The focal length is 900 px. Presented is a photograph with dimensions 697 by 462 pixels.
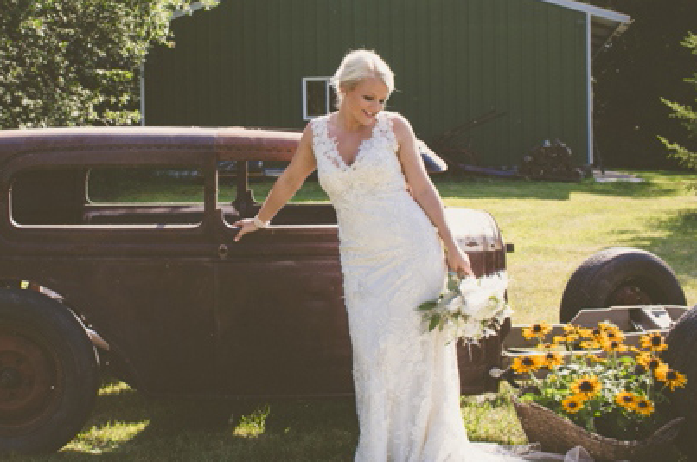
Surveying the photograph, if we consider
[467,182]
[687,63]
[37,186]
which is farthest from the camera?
[687,63]

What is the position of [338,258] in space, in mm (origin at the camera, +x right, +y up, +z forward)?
(-53, -142, 4586)

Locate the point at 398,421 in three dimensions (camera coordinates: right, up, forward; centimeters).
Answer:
(23, -88, 415)

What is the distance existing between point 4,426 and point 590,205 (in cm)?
1320

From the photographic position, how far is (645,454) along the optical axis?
4185 millimetres

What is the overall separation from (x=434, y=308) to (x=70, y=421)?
6.20 feet

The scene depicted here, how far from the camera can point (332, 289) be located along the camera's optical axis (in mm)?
4601

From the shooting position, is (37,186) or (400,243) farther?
(37,186)

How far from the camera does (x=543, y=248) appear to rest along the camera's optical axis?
10.9 metres

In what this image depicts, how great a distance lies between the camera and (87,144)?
467 cm

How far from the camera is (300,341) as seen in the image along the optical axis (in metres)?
4.61

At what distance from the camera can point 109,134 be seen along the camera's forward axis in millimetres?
4670

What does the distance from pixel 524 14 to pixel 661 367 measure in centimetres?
1951

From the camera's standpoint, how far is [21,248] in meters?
4.61

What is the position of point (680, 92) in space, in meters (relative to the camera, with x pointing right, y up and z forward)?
(11.48, 4.78, 30.96)

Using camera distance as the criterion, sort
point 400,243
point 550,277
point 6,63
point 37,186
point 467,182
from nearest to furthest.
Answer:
point 400,243 → point 37,186 → point 550,277 → point 6,63 → point 467,182

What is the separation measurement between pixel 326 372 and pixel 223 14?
65.5 ft

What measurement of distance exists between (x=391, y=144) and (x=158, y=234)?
1336 mm

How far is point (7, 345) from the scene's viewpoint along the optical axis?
448 centimetres

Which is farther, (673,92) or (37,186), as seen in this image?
(673,92)

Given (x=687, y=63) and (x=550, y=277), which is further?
(x=687, y=63)

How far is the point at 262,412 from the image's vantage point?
522cm

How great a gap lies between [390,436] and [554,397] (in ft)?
2.78
